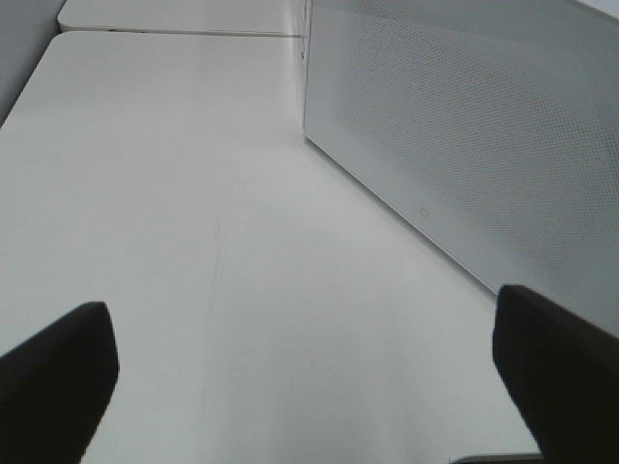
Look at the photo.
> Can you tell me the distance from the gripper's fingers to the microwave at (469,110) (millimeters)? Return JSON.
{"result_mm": 278}
